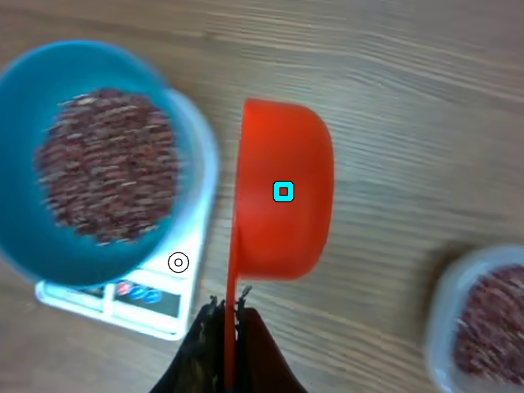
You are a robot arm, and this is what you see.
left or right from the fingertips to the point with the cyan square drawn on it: Right
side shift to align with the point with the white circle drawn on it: 53 mm to the left
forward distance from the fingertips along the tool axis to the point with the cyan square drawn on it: 17 mm
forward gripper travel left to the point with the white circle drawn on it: 183 mm
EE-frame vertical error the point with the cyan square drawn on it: 32 mm up
